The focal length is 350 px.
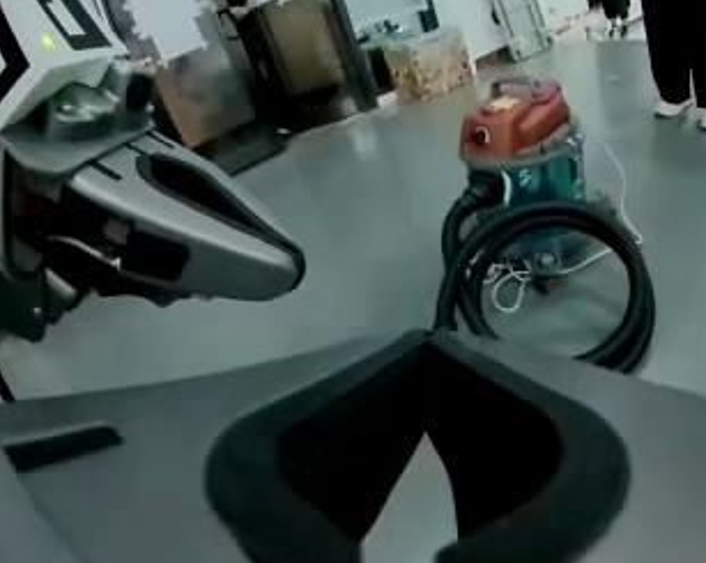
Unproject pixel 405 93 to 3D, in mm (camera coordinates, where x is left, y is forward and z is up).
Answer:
(-421, 2681, 1615)

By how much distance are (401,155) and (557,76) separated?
1433mm

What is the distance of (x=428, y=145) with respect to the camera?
5.884ft

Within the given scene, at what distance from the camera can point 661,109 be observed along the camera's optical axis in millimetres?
1052

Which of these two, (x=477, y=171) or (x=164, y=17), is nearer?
(x=477, y=171)

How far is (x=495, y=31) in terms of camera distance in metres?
2.645

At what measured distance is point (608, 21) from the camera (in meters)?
2.811

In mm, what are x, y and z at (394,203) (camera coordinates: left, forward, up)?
(-170, 1443, 324)

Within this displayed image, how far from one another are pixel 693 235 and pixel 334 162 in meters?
1.919

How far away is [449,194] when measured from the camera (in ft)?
4.382

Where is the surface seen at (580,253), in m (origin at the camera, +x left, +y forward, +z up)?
(-0.603, 0.817, 0.042)

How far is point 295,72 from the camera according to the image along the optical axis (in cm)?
251.4

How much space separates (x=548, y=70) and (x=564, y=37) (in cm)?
140.6

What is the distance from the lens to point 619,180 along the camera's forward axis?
93.4 cm

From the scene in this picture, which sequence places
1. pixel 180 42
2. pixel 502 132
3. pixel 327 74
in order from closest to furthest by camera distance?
1. pixel 502 132
2. pixel 180 42
3. pixel 327 74

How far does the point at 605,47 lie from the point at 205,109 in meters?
3.590

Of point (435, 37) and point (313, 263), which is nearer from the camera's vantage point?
point (313, 263)

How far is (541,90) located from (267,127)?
8.090ft

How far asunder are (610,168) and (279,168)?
2098 mm

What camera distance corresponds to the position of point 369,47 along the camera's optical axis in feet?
8.633

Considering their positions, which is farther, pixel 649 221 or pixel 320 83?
pixel 320 83

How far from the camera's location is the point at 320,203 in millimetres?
1723

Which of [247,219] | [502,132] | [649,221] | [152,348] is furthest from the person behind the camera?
[152,348]
